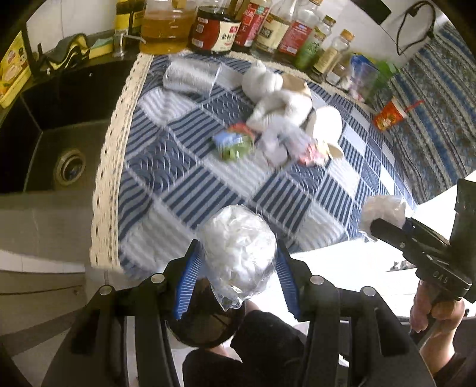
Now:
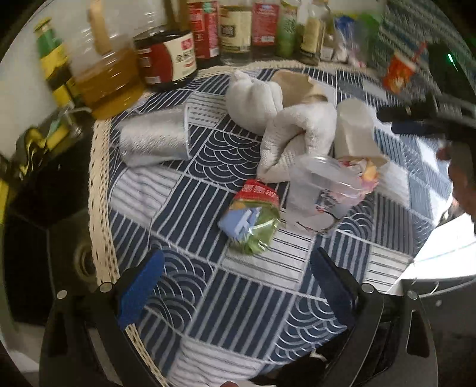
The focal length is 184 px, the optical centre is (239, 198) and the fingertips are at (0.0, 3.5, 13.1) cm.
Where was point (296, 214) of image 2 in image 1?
[264, 147]
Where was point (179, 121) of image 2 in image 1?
[213, 73]
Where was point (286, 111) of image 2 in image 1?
[279, 90]
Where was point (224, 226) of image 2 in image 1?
[216, 137]
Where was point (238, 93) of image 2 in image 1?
[254, 73]
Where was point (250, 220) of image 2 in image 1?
[234, 139]
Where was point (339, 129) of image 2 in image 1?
[312, 119]
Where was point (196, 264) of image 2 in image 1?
[186, 156]
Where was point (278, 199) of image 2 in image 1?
[254, 140]
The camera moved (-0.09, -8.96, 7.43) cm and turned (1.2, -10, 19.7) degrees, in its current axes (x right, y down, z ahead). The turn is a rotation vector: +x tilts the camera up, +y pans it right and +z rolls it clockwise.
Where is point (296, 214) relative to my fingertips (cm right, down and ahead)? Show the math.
In image 1: (264, 147)
Lens distortion: small
With the camera's turn undone = (264, 147) rotated by (-1.2, 10, -19.7) degrees = (278, 138)
Disparity in y = 138 - 214 = -76 px
Pixels from centre = 138 - 198 = -60 px
Depth = (focal length · move down - pixels from centre · move ahead) / disparity = (184 · (-8.96) - (-60) · 7.43) / (-76) = (-1648.64 - (-445.8)) / (-76) = -1202.84 / (-76) = 15.8 cm
Right of the camera ≈ 5.1 cm
Down from the camera ≈ 1.4 cm
From the fingertips = (right, down, depth) - fingertips = (5.1, 1.4, 15.8) - (0.0, 3.5, 13.1) = (5.1, -2.1, 2.7) cm
Between the fingers? no
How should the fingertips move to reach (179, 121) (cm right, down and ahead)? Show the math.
In image 1: (213, 73)
Lens distortion: too large to triangulate
Estimated depth ≈ 15.8 cm
Right of the camera ≈ -5.7 cm
Down from the camera ≈ -7.4 cm
From the fingertips = (right, down, depth) - fingertips = (-5.7, -7.4, 15.8) - (0.0, 3.5, 13.1) = (-5.7, -10.9, 2.7) cm
Between the fingers? no
